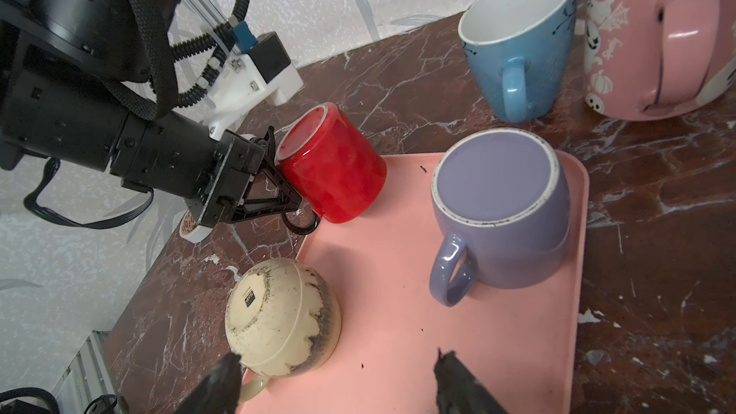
Is it wrong to say the red mug near x=335, y=164 isn't to the left of the upside-down purple mug near x=504, y=212?
A: no
B: yes
B
A gripper starting at the camera moves straight at a fixed speed. Which of the red mug near x=335, y=164 or the upside-down purple mug near x=504, y=212 takes more time to reach?
A: the red mug
B: the upside-down purple mug
A
Camera's-eye view: which sideways move, right or left, would carry the gripper clear of the upside-down cream mug near x=278, y=317?
A: left
B: right
B
